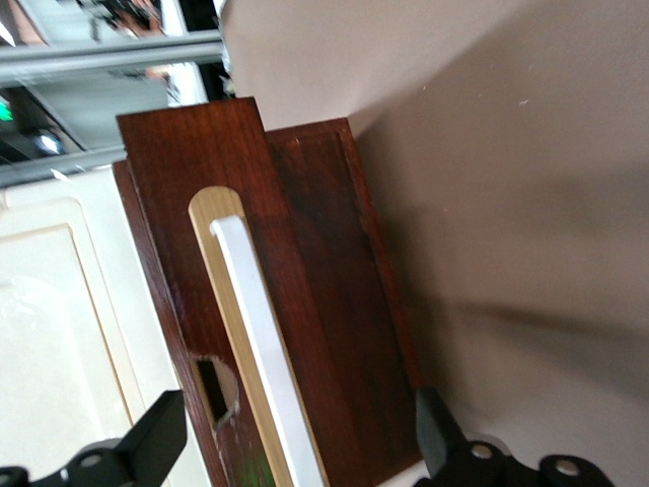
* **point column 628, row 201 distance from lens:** 6.5 in
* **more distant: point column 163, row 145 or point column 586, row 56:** Point column 163, row 145
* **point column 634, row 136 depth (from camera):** 6.1 in
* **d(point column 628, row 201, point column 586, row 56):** 2.5 in
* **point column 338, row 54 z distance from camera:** 13.8 in
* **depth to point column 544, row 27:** 6.9 in
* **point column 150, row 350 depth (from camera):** 12.3 in
